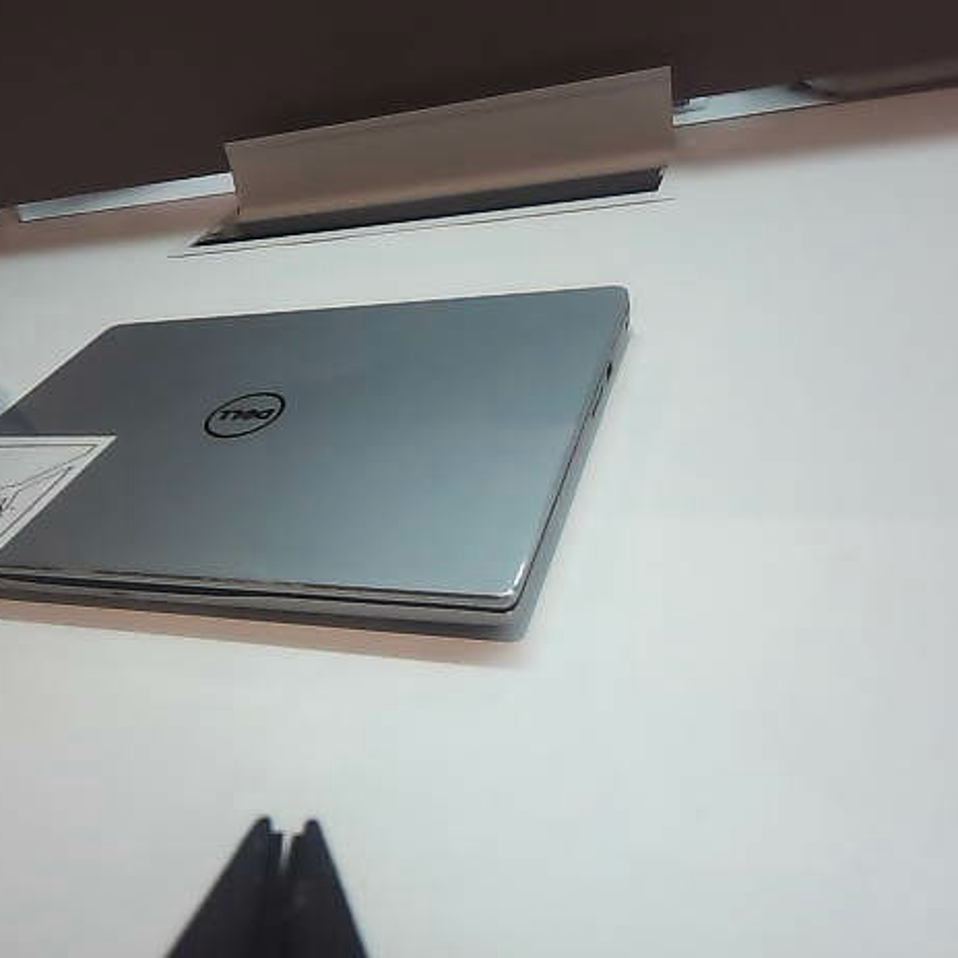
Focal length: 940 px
Is the gap between the fingertips and the laptop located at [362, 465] smaller than 60 centimetres? Answer yes or no.

Yes

